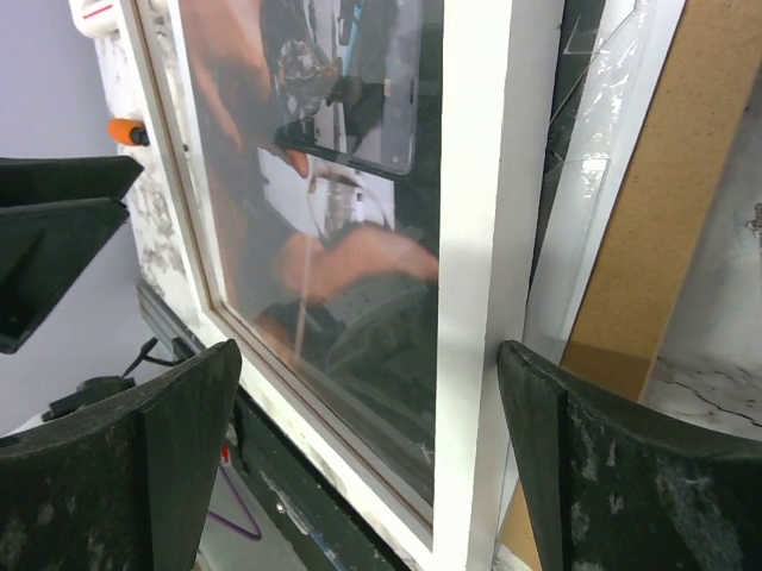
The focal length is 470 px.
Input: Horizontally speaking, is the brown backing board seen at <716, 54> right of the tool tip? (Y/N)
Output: Y.
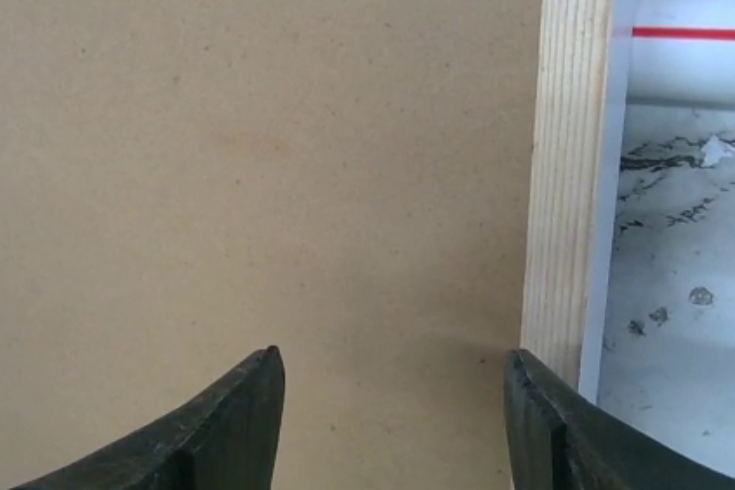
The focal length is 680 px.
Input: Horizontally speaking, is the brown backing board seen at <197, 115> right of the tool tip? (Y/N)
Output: N.
